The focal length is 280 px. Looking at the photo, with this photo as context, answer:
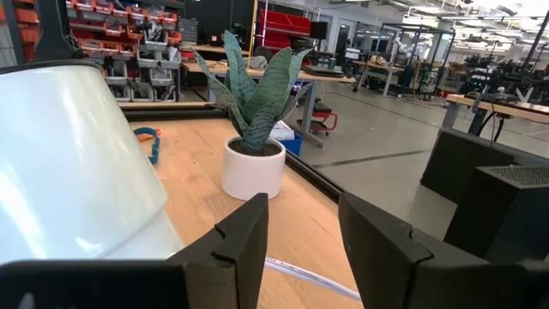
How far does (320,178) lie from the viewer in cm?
48.3

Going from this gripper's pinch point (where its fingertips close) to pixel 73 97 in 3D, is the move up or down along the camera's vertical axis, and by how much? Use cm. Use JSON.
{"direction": "up", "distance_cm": 4.8}

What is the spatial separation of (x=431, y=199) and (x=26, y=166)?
2.707 m

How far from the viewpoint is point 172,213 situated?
363 mm

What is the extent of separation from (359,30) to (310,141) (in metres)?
3.288

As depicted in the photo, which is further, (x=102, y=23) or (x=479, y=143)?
(x=479, y=143)

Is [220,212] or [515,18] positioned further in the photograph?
[515,18]

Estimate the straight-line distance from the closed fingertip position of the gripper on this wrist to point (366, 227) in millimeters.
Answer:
33

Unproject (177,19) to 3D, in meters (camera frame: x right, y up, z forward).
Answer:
(-0.744, 1.028, 2.070)

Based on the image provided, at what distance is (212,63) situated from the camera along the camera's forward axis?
8.736 feet

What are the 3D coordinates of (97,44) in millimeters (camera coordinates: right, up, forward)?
(-1249, 779, 1914)

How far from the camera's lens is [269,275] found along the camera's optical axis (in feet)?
0.942

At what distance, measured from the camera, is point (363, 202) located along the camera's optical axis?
9.3 centimetres

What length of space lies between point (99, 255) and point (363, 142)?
3612 millimetres

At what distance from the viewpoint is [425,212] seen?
7.058 ft

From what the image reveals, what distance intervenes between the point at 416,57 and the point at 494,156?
3.839 m

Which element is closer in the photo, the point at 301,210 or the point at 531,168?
the point at 301,210

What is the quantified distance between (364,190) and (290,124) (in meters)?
1.505

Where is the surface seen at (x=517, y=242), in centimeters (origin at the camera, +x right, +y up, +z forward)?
(139.3, -50.0, 157.5)

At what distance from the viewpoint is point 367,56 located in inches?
216.38

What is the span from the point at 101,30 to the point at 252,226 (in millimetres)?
2358

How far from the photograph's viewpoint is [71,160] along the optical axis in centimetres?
13.5

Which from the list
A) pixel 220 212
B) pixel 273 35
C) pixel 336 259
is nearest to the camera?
pixel 336 259

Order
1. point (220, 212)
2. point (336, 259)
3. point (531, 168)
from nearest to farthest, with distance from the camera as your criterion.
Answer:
point (336, 259) < point (220, 212) < point (531, 168)

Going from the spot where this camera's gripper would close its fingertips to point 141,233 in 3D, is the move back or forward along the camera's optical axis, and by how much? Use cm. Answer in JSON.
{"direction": "forward", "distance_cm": 5.1}

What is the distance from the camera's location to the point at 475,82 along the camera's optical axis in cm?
306.4

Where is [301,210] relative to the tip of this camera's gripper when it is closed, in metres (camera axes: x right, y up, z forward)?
(0.028, -0.063, 0.301)
